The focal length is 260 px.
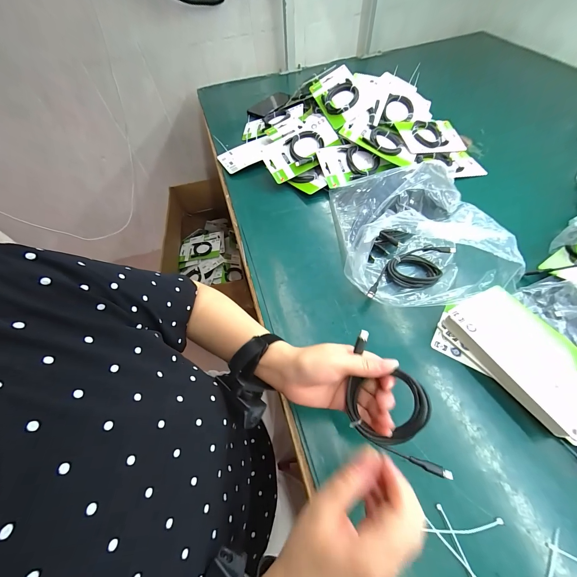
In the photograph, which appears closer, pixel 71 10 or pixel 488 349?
pixel 488 349

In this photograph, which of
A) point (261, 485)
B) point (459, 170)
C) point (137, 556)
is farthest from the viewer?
point (459, 170)

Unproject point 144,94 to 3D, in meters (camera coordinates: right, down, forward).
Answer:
(-0.558, -0.756, 1.003)

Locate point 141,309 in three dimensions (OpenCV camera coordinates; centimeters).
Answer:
(-15.2, 2.1, 26.6)

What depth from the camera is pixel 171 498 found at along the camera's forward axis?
0.661ft

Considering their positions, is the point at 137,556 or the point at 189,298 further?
the point at 189,298

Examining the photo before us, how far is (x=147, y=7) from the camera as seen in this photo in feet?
2.545

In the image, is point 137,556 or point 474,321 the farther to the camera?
point 474,321

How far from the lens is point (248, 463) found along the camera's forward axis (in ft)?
1.133

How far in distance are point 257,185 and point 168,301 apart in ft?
1.337

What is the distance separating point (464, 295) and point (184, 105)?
1139mm

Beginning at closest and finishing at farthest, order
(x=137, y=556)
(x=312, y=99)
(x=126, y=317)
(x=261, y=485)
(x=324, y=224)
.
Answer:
(x=137, y=556) → (x=126, y=317) → (x=261, y=485) → (x=324, y=224) → (x=312, y=99)

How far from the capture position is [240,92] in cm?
94.5

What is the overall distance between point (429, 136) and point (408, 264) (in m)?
0.381

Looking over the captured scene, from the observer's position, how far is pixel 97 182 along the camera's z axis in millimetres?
1118

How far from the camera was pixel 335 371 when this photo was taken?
268 millimetres

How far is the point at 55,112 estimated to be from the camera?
3.152ft

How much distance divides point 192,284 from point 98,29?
40.21 inches

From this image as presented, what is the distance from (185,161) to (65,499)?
1230 millimetres

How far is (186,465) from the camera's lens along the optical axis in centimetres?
22.1

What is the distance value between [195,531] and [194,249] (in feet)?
3.375

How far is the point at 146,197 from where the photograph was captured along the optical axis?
1.256 m

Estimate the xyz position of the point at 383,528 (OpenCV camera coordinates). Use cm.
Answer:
(6.9, 17.4, 18.9)
